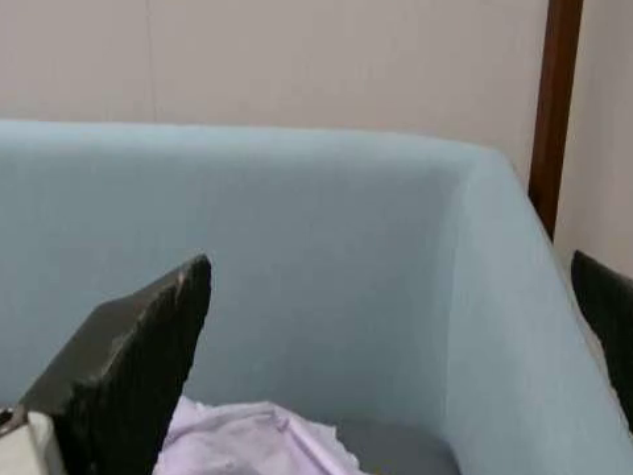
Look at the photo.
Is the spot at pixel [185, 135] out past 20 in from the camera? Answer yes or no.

Yes

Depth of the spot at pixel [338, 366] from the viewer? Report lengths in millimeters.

I'd estimate 662 mm.

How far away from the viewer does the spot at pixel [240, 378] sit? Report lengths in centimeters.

The camera is 68.3 cm from the spot at pixel [240, 378].

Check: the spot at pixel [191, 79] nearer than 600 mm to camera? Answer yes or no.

No

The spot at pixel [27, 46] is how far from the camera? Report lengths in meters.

About 0.832 m from the camera.

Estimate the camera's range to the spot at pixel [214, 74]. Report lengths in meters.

It's roughly 0.795 m from the lens.

